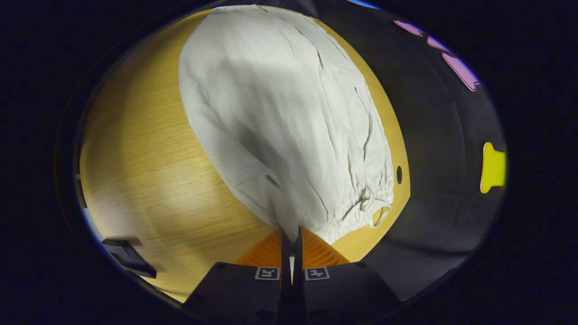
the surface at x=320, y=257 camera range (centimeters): 7.6
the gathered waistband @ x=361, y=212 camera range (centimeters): 19.3
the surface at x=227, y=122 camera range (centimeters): 11.3
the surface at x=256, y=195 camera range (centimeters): 12.1
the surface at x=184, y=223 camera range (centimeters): 8.9
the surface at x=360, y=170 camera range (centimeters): 19.9
